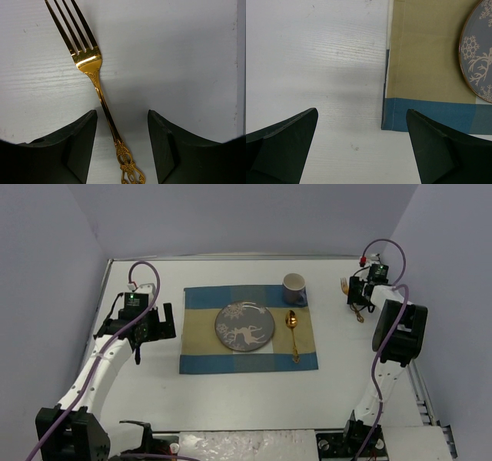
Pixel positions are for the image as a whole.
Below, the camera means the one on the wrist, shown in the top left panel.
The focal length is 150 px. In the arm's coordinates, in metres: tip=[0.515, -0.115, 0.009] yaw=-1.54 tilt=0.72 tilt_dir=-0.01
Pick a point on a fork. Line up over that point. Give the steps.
Fork: at (89, 61)
Going straight down, the gripper lands at: (121, 112)
Gap right in the image ≈ -0.028 m
Gap up in the image ≈ 0.050 m
Image right, in the arm's axes = (cos(yaw), sin(yaw)) = (cos(-1.54), sin(-1.54)) = (0.031, -1.000)
Image up, in the arm's axes = (-sin(yaw), cos(yaw)) = (1.000, 0.031)
Move = gap right * image right + gap up * image up = -0.028 * (0.031, -1.000) + 0.050 * (1.000, 0.031) = (0.049, 0.030) m
Target = tip + move = (0.515, -0.115) + (0.049, 0.030) = (0.564, -0.085) m
Distance to move = sqrt(0.049^2 + 0.030^2) = 0.057 m
Lined up before the move (within 0.02 m)? 0.057 >= 0.02, so no
